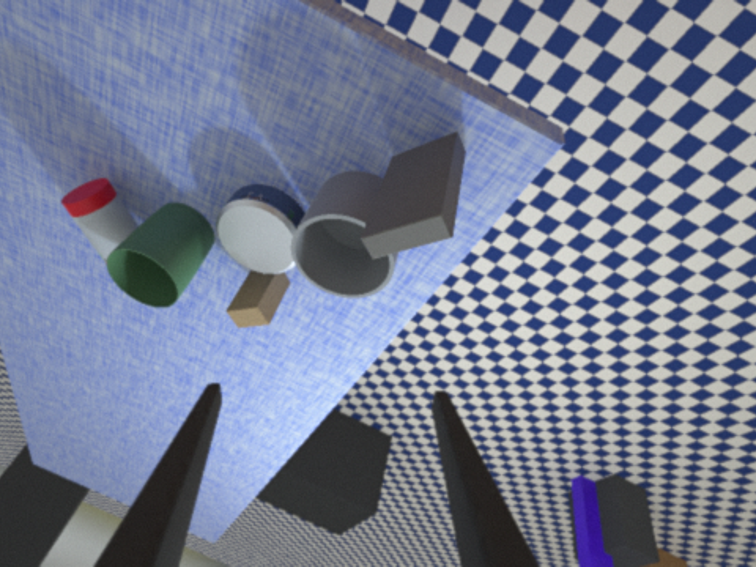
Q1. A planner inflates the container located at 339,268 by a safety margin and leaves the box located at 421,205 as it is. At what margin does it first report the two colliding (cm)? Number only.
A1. 1.2

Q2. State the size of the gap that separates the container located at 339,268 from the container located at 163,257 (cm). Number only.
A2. 11.7

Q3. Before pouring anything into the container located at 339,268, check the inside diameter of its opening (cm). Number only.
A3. 7.8

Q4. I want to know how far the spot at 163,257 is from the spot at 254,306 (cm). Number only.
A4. 9.5

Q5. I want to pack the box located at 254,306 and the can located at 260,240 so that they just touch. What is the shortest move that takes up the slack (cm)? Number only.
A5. 1.4

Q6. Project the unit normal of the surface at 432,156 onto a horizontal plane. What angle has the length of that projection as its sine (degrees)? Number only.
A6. 90

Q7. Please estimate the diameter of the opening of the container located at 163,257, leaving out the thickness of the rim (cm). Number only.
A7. 7.1

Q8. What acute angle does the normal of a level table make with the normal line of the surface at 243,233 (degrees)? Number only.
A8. 0

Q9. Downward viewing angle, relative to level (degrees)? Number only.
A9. 46

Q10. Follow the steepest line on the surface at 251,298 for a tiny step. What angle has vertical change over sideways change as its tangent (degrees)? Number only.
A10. 90

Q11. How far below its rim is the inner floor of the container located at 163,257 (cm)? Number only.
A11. 8.0

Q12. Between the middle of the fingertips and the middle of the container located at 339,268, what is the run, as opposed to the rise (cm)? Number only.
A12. 11.9

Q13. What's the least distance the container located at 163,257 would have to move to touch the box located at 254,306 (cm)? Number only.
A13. 4.4

